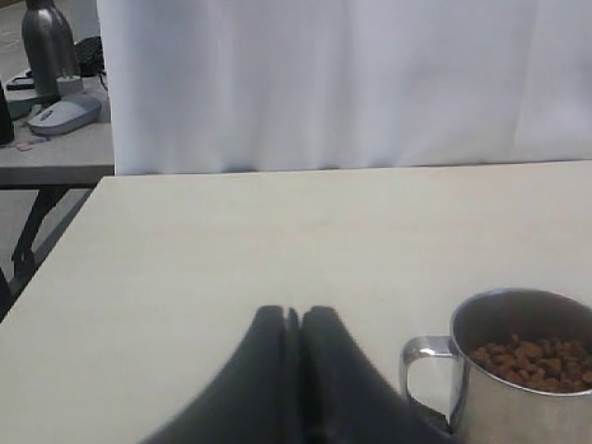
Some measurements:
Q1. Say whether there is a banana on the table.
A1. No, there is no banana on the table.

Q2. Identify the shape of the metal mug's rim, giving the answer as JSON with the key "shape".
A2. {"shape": "round"}

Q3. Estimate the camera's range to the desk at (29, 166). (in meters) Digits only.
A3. 0.721

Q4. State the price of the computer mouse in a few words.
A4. Can't tell from the photo.

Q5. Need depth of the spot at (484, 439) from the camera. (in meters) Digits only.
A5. 0.313

